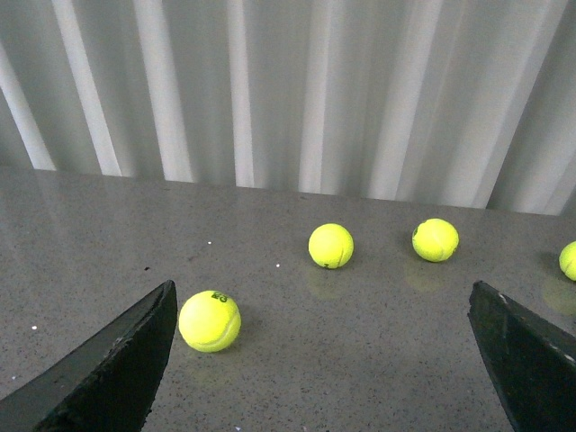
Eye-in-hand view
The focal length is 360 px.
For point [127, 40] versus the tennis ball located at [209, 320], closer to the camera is the tennis ball located at [209, 320].
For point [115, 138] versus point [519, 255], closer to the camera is point [519, 255].
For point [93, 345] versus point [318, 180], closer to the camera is point [93, 345].
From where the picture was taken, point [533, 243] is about 63.9 centimetres away.
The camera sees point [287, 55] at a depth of 62.9 centimetres.
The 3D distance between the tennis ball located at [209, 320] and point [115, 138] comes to 52.2 centimetres.
